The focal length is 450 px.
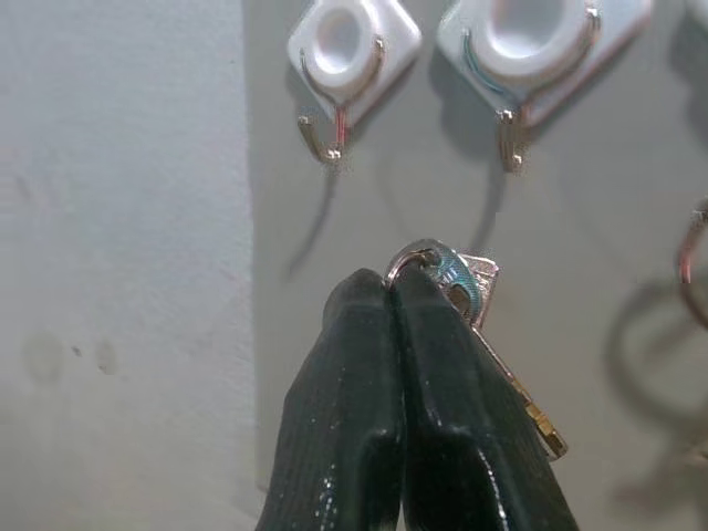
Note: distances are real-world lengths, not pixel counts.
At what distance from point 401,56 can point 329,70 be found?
0.086 ft

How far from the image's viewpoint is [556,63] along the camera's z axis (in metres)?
0.112

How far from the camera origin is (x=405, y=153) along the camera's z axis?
0.150m

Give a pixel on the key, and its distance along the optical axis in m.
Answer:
(470, 289), 0.113 m

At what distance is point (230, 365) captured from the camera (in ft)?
0.750

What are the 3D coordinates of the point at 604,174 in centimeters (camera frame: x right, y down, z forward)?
(6.7, -2.3, 11.7)

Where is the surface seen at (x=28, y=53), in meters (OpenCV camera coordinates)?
(-0.211, -0.136, 0.292)

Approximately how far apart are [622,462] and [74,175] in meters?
0.320

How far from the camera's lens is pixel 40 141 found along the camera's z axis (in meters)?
0.304

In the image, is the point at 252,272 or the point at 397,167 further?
the point at 252,272

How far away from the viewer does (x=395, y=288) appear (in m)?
0.092

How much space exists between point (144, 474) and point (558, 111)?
324mm

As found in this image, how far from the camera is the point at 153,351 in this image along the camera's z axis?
0.880 feet

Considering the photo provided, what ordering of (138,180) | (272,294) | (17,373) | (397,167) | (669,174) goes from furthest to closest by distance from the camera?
(17,373) → (138,180) → (272,294) → (397,167) → (669,174)

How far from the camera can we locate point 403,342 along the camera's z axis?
7.1 cm

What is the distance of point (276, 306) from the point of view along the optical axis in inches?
7.91

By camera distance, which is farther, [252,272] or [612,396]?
[252,272]

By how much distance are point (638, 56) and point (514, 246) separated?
2.22 inches
